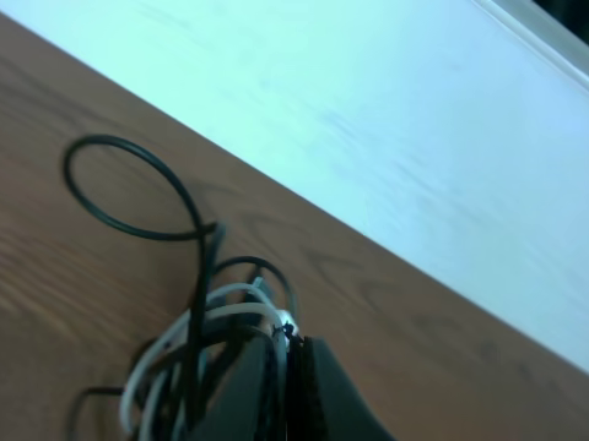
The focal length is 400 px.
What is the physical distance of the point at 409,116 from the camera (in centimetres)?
51.3

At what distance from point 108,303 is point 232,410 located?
1.287 ft

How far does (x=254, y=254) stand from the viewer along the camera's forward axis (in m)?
0.534

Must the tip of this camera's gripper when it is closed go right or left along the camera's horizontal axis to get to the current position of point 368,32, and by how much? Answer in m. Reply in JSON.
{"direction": "right", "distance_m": 0.088}

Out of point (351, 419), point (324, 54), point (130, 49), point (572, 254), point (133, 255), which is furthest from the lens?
point (572, 254)

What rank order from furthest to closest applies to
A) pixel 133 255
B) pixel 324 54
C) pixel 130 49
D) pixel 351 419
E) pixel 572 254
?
pixel 572 254
pixel 130 49
pixel 324 54
pixel 133 255
pixel 351 419

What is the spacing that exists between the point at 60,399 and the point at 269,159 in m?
0.403

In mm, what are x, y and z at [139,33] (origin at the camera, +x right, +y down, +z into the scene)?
(-208, -250, 527)

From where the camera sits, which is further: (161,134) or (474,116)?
(161,134)

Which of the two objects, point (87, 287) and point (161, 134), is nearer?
point (87, 287)

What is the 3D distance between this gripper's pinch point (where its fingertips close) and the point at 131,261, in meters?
0.392

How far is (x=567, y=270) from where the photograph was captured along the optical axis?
61.7cm

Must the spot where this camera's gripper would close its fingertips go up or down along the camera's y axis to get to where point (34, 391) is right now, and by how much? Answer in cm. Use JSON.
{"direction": "down", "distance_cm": 11.3}

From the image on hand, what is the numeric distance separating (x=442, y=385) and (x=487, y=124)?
1.190ft

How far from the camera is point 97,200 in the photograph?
18.30 inches

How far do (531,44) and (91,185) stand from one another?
1.720 ft

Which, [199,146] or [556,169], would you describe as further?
[199,146]

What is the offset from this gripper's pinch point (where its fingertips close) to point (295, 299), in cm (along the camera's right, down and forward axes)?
(0.3, 6.8, 42.1)

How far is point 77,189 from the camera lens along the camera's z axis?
46.0cm

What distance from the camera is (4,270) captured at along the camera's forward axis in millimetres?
374

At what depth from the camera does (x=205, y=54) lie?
0.523 meters

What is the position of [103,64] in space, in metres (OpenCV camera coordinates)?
(-0.276, -0.226, 0.568)

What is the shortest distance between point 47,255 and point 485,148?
0.529m

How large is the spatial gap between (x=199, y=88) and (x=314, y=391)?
0.550 metres

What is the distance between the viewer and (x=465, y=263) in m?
0.657

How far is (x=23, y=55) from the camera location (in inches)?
20.94

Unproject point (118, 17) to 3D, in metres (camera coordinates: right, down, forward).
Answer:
(-0.233, -0.269, 0.519)
